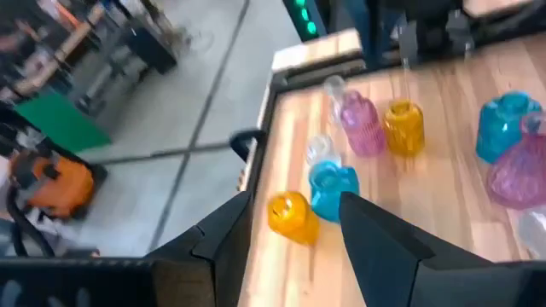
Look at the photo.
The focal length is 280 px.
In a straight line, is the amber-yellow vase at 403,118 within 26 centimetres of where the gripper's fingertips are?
No.
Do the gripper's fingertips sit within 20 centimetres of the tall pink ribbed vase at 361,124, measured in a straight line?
No.
